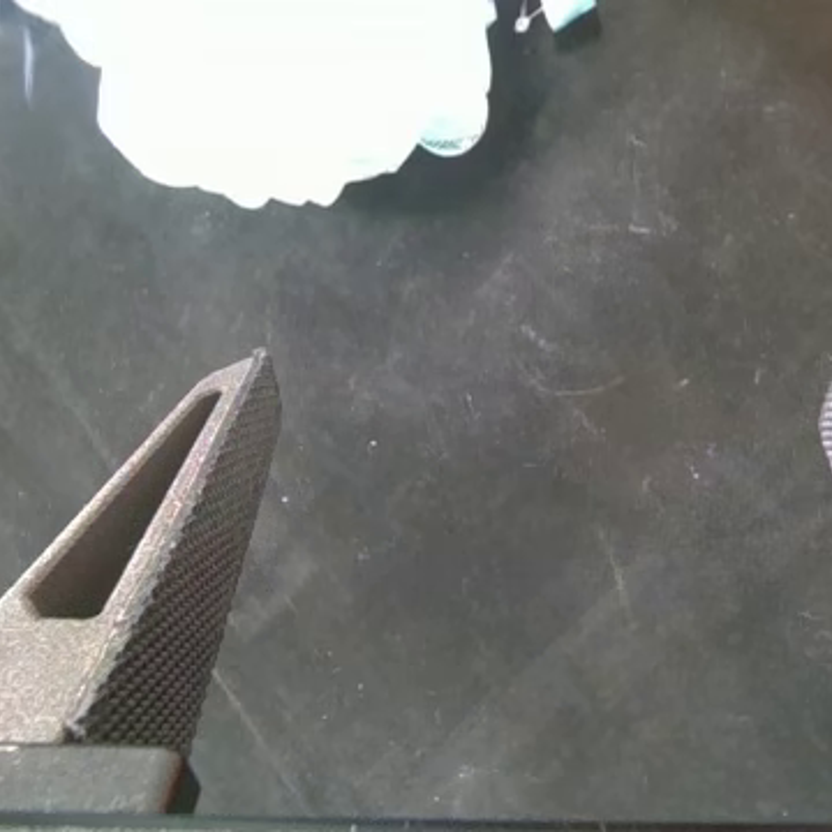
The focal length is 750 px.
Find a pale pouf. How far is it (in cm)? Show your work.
Location: (294, 93)
Endpoints: (98, 104), (488, 104)
Size in the image = 488 - 98 = 390 px
True size ~ 12.5 cm
Depth = focal length * true size / size in the image = 750 * 12.5 / 390 = 24.0 cm
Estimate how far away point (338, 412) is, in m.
0.29
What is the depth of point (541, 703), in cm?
25.7
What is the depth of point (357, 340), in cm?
28.6
